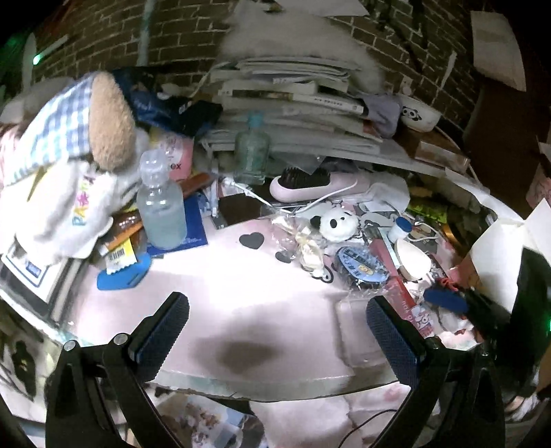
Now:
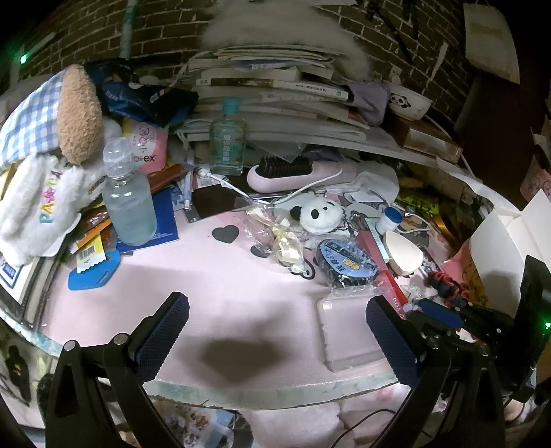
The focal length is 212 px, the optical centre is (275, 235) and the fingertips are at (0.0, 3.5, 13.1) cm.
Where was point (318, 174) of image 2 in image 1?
[335, 185]
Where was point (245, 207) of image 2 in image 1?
[269, 216]
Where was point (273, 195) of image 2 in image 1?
[294, 205]
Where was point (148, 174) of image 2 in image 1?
[176, 182]
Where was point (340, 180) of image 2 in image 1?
[355, 190]
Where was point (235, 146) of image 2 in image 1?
[258, 157]
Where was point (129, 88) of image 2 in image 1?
[158, 98]
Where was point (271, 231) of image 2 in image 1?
[294, 238]
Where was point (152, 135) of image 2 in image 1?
[179, 144]
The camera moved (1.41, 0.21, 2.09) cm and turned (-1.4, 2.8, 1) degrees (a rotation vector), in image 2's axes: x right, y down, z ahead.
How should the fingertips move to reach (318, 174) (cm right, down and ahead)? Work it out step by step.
Match in image 1: (335, 185)
Lens distortion: small
Without the rotation = (335, 185) rotated by (1.4, -2.8, -1) degrees = (323, 179)
Parallax in x = 323 - 318 = 5 px, too small to triangulate
Depth ≈ 29.8 cm
Right of the camera ≈ 6.3 cm
Down from the camera ≈ -8.9 cm
From the fingertips = (right, down, depth) - fingertips = (6.3, -8.9, 29.8) - (0.0, 3.5, 13.1) = (6.3, -12.4, 16.7) cm
Would closing now pinch that exact spot? no
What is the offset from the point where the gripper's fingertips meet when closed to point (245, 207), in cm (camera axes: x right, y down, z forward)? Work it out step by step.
Match in image 1: (269, 216)
Lens distortion: too large to triangulate
Depth ≈ 25.8 cm
Right of the camera = (x - centre x) × depth / focal length = (245 - 275) × 25.8 / 212 = -3.7 cm
Down from the camera = (y - centre y) × depth / focal length = (207 - 235) × 25.8 / 212 = -3.4 cm
From the fingertips = (right, down, depth) - fingertips = (-3.7, -3.4, 25.8) - (0.0, 3.5, 13.1) = (-3.7, -6.9, 12.7) cm
Would closing now pinch that exact spot? no
